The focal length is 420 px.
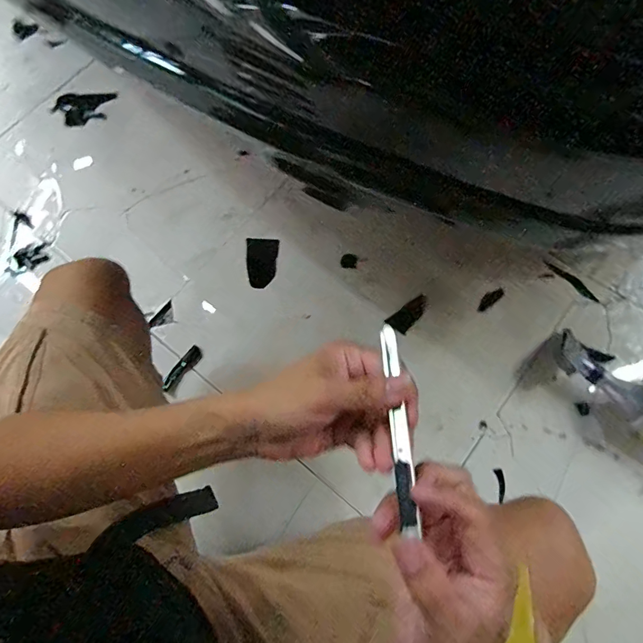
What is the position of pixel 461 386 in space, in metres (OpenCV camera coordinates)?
(0.245, 0.114, 0.744)

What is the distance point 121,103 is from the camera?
989 millimetres

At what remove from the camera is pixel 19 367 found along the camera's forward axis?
0.443 m

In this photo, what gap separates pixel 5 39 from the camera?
1068 millimetres

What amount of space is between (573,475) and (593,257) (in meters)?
0.392

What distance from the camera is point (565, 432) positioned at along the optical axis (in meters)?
0.704

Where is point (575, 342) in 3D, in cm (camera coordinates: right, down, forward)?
(42.8, 3.5, 71.7)

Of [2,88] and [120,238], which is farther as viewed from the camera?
[2,88]

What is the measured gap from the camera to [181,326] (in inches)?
31.26

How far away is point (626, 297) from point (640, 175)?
471mm

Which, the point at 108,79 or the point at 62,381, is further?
the point at 108,79

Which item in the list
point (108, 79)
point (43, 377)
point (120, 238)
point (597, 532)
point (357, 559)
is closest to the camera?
point (357, 559)

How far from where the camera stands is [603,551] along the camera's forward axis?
0.655m

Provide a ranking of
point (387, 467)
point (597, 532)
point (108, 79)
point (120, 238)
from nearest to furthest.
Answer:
1. point (387, 467)
2. point (597, 532)
3. point (120, 238)
4. point (108, 79)

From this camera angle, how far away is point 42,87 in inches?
39.98

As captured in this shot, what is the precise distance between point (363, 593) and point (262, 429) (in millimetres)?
213

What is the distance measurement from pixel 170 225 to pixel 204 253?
0.109 m

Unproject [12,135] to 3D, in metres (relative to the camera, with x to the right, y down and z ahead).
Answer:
(-0.700, -0.422, 0.962)

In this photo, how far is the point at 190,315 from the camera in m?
0.803

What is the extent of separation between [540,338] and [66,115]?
1.116 meters

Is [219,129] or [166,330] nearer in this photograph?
[166,330]

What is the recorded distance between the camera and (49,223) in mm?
873

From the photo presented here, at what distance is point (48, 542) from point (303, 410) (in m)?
0.284
